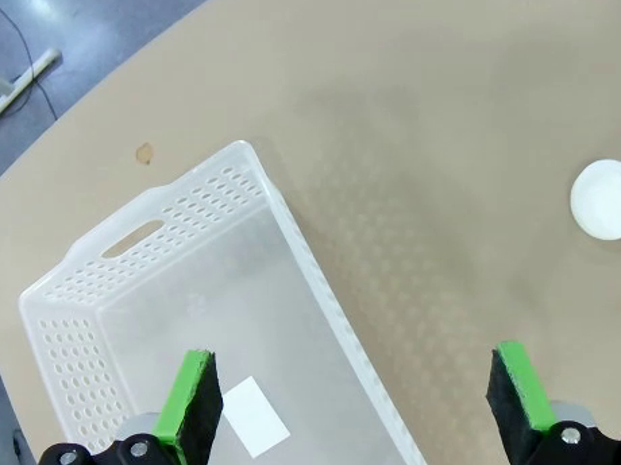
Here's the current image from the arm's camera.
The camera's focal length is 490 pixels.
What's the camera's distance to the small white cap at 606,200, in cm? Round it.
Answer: 28
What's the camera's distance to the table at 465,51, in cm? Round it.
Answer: 33
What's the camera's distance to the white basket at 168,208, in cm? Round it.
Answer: 30
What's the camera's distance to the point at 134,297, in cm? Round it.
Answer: 37
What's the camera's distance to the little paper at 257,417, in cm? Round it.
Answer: 33
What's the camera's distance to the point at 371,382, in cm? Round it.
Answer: 28
